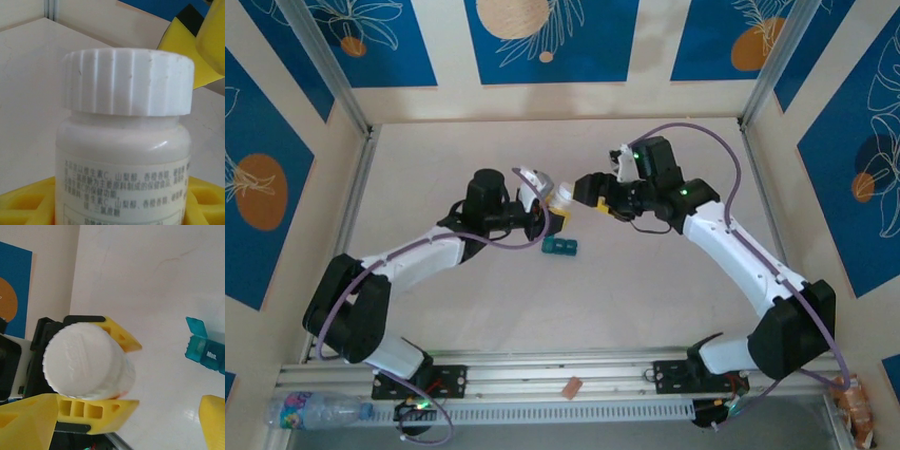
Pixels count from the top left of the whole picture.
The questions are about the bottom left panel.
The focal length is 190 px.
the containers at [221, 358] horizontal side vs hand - right
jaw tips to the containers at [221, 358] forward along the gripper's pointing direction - 14.8 centimeters
